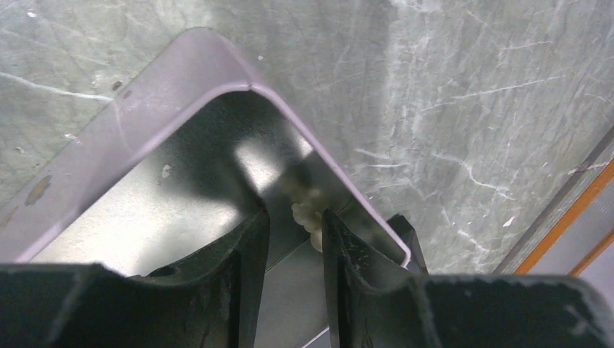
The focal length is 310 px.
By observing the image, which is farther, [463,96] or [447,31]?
[463,96]

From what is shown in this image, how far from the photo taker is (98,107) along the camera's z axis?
0.099 metres

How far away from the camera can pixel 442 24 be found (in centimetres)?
13.3

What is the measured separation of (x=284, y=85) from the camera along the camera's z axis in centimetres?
12.0

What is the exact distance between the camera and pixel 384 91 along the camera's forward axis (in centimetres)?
14.1

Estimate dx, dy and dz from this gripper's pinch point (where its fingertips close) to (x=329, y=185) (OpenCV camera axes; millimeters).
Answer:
(18, -13, 5)

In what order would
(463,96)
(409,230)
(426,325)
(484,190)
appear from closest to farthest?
(426,325), (463,96), (409,230), (484,190)

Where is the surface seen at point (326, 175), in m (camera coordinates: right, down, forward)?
(0.010, 0.000, 0.150)

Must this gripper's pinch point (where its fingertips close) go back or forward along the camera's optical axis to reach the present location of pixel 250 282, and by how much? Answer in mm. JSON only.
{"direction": "back", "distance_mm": 47}

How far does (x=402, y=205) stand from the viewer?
0.199 meters

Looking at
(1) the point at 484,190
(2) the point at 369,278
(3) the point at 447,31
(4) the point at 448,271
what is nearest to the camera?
(2) the point at 369,278

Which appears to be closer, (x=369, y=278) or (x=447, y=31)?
(x=369, y=278)

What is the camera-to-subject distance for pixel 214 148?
12.1cm

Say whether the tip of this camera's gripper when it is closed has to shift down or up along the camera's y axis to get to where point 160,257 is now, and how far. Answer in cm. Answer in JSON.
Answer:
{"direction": "down", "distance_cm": 1.9}

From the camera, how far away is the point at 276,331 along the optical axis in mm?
149

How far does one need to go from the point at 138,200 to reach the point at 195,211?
0.075ft

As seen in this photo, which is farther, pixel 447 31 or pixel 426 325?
pixel 447 31

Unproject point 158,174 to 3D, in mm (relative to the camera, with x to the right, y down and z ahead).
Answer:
(-56, -1, 118)

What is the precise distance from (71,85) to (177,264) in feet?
0.208

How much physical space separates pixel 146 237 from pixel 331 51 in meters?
0.108

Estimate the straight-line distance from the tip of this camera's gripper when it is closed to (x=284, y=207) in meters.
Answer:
0.006

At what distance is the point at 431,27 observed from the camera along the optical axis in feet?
0.431

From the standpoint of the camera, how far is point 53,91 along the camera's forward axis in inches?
3.61

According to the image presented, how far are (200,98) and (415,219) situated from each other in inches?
7.31

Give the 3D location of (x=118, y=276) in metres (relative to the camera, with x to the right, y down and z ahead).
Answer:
(-0.023, 0.012, 0.038)

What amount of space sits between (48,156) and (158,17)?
0.058m

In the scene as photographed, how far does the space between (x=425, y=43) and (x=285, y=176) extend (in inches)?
3.32
